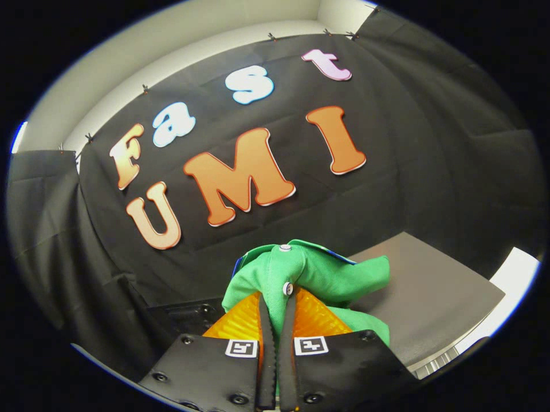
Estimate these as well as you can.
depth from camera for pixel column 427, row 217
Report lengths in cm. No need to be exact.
About 71 centimetres from the camera.

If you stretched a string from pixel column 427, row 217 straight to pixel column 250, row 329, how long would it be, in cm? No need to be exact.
Looks like 103 centimetres.

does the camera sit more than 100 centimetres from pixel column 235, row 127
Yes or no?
no

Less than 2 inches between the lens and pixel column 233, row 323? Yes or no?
no

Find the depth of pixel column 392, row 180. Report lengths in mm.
701 millimetres or so.

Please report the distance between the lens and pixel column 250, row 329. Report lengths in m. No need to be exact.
About 0.08 metres.

